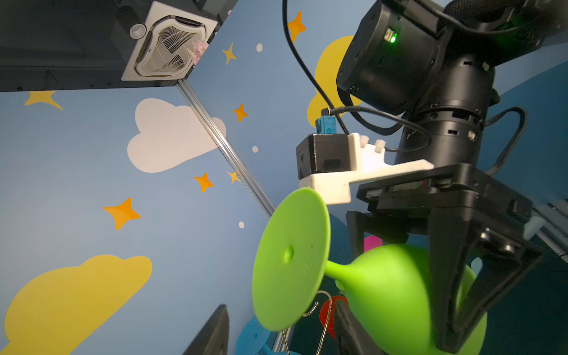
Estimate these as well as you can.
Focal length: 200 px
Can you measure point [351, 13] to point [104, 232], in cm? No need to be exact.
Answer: 76 cm
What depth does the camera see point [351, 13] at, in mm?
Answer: 524 mm
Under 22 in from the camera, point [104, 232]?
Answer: yep
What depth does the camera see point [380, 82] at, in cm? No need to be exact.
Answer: 16 cm
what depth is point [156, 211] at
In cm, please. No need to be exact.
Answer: 50 cm
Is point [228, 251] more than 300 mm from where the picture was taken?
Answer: yep
